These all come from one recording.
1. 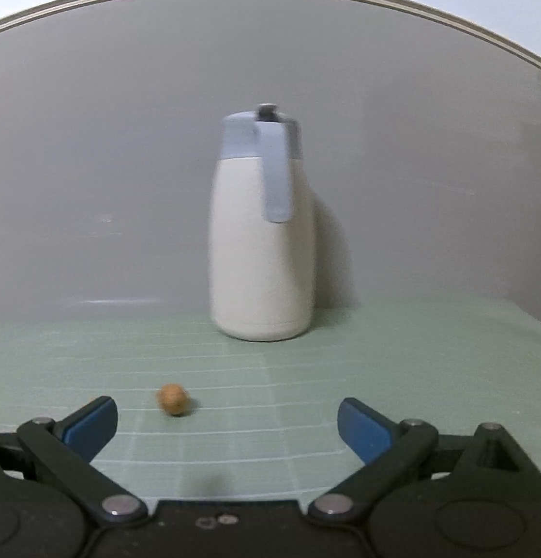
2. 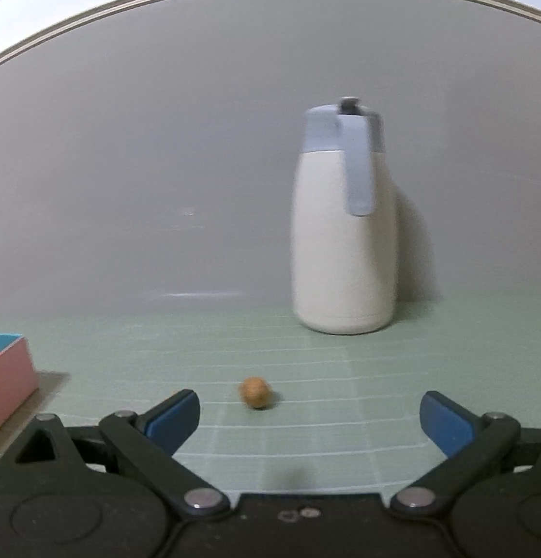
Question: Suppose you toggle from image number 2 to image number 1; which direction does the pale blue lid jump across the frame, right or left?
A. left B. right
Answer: A. left

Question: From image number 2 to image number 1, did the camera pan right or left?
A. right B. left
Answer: A. right

